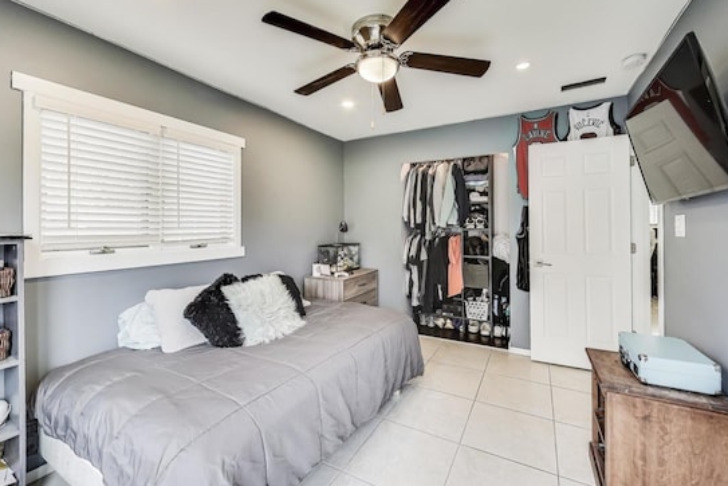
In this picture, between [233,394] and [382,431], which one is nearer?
[233,394]

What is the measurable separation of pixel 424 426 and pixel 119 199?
99.9 inches

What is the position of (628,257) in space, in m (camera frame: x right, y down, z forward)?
(2.34, 0.13, 2.83)

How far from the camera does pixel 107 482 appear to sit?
1.26 m

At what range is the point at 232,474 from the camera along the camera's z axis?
1.13 meters

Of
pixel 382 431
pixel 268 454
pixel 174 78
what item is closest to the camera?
pixel 268 454

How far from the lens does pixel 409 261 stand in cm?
396

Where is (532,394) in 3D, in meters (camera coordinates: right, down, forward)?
(1.38, 1.23, 2.56)

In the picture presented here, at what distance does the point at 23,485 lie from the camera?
1499mm

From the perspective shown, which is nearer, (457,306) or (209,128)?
(209,128)

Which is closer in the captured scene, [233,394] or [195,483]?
[195,483]

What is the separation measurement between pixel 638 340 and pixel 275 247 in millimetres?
2974

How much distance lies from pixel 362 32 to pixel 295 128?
1941 mm

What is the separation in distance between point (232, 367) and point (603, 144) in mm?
3479

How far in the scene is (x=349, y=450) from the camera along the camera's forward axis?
1928mm

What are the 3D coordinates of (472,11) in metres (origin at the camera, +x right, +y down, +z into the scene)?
(0.60, -1.25, 1.83)

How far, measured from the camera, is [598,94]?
2959 mm

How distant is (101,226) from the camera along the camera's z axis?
82.8 inches

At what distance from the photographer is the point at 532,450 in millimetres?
1878

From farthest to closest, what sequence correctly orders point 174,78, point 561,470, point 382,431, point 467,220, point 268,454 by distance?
1. point 467,220
2. point 174,78
3. point 382,431
4. point 561,470
5. point 268,454

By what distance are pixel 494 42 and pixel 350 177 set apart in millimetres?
2576

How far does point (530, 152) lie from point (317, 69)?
2.17 metres

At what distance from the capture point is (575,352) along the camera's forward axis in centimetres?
303
